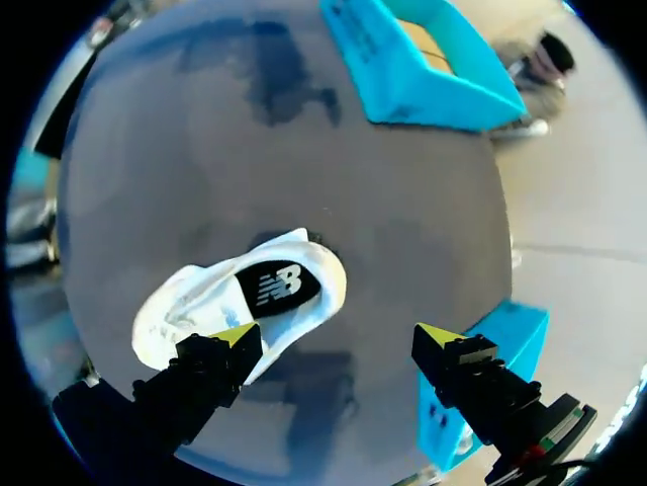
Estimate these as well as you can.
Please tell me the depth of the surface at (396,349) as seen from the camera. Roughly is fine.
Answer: 31 cm.
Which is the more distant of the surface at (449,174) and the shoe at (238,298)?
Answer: The surface at (449,174).
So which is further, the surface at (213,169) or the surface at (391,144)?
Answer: The surface at (391,144).
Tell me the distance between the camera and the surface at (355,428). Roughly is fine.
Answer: 30 cm.
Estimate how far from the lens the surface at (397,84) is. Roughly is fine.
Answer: 19 cm.
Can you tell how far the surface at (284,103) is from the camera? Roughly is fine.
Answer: 24 cm.
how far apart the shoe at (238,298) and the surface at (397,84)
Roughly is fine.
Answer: 28 cm.
